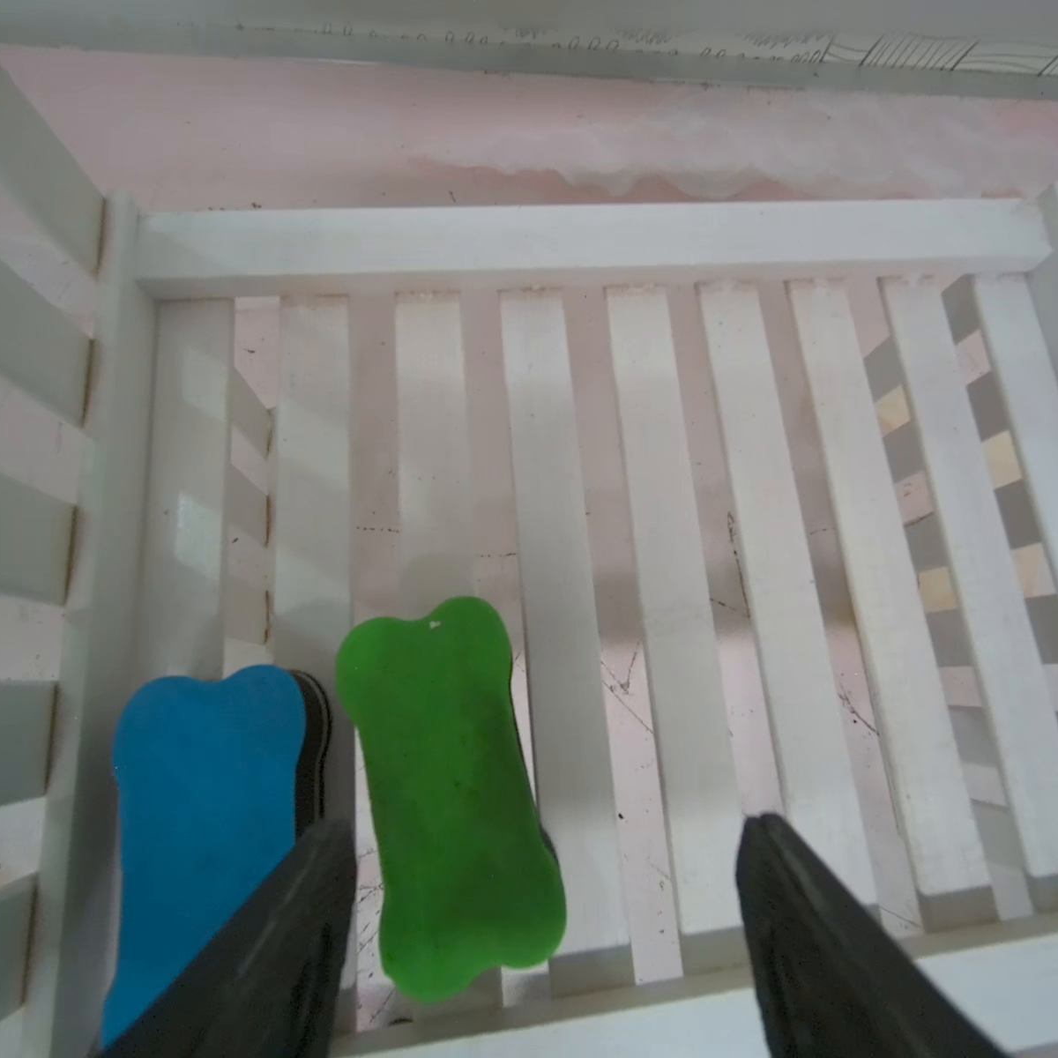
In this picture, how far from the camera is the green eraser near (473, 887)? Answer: Approximately 119 mm.
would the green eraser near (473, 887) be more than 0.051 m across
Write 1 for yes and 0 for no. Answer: 0
